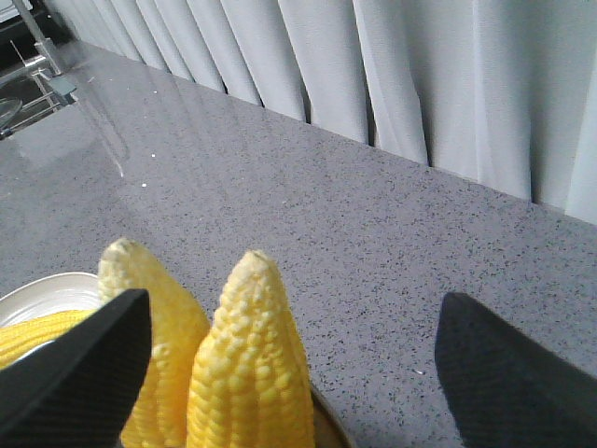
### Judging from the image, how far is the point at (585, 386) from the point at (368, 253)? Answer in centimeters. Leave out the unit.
35.7

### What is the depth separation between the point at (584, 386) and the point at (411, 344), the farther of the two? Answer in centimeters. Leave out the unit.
27.0

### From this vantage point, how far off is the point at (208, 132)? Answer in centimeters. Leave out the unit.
73.1

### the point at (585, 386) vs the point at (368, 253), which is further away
point at (368, 253)

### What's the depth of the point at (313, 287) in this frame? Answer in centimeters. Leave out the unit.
41.8

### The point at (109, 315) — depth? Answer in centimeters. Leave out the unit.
9.8

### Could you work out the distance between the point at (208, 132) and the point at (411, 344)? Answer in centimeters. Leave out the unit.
50.1

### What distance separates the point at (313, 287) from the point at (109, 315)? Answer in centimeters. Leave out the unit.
32.8

